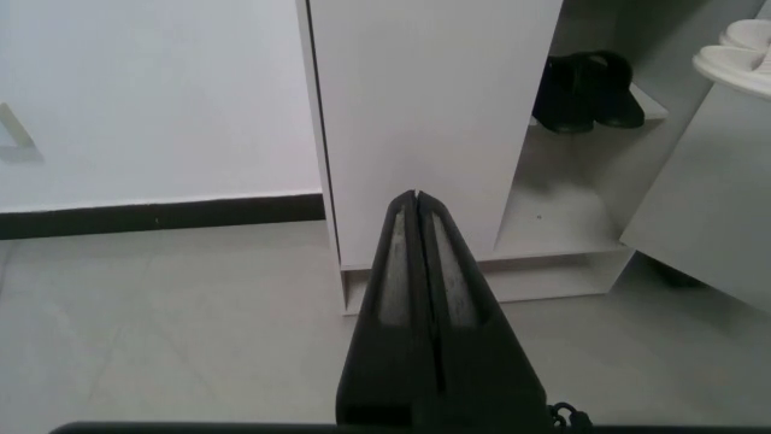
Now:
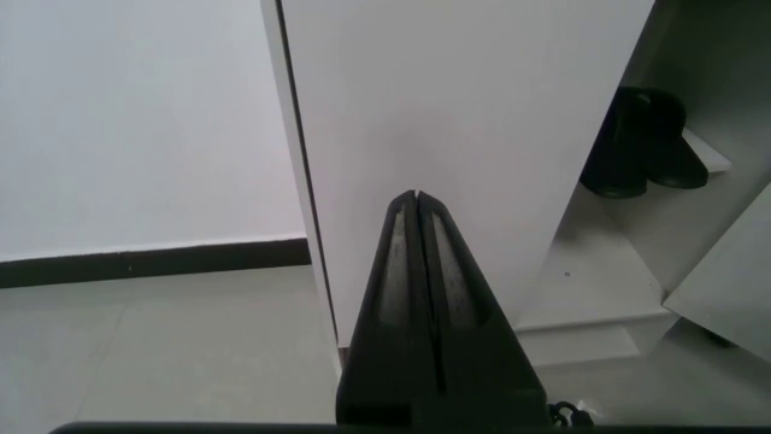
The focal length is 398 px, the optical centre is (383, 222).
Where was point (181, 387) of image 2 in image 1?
[205, 315]
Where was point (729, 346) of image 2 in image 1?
[681, 286]
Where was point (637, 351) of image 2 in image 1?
[599, 288]
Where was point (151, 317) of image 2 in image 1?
[176, 261]
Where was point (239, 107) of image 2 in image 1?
[259, 70]
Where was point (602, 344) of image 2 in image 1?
[571, 281]
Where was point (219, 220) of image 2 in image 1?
[238, 175]
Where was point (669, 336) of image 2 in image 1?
[627, 275]
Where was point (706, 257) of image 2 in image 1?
[649, 191]
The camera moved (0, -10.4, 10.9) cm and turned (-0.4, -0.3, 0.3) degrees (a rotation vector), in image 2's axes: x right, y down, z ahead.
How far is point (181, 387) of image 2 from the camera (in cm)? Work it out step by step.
Same point in image 1: (205, 315)
Lens distortion: small
Corrected for the turn = (205, 315) rotated by (0.4, 0.3, -0.3) degrees = (208, 313)
Parallax in y = 313 - 387 = -74 px
Pixels from centre = 313 - 222 = 91 px
Depth = (focal length * move down - pixels from centre * move ahead) / parallax = (398 * (-10.4) - 91 * 10.9) / (-74) = (-4139.2 - 991.9) / (-74) = -5131.1 / (-74) = 69.3 cm
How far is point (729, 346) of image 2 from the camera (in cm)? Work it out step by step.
Same point in image 1: (681, 286)
Lens distortion: small
Corrected for the turn = (681, 286) rotated by (0.4, 0.3, -0.3) degrees = (684, 282)
Parallax in y = 282 - 346 = -64 px
Pixels from centre = 282 - 222 = 60 px
Depth = (focal length * move down - pixels from centre * move ahead) / parallax = (398 * (-10.4) - 60 * 10.9) / (-64) = (-4139.2 - 654) / (-64) = -4793.2 / (-64) = 74.9 cm
